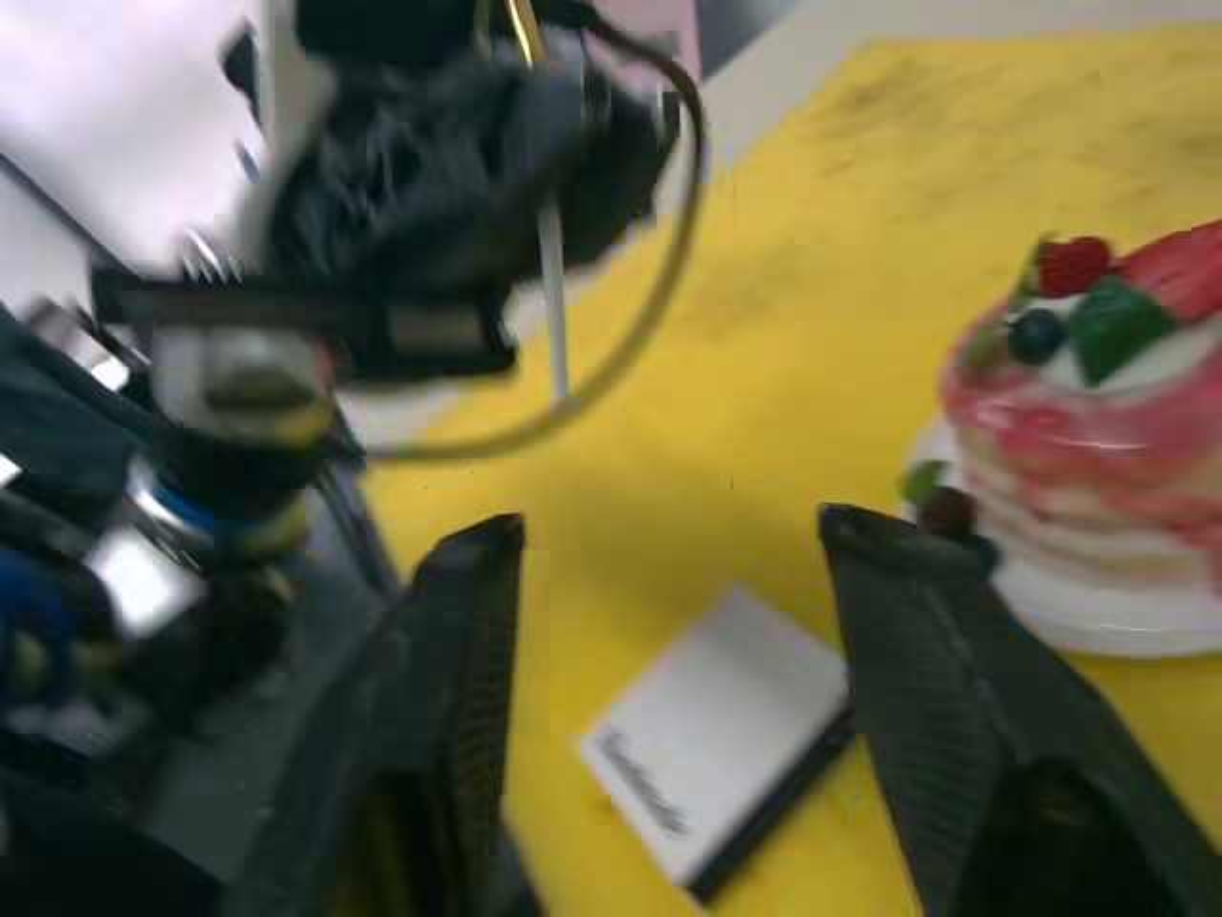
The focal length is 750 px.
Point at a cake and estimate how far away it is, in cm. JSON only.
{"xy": [1083, 390], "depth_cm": 18.3}
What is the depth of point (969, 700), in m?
0.062
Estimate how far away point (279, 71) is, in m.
0.155
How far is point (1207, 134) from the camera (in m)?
0.325
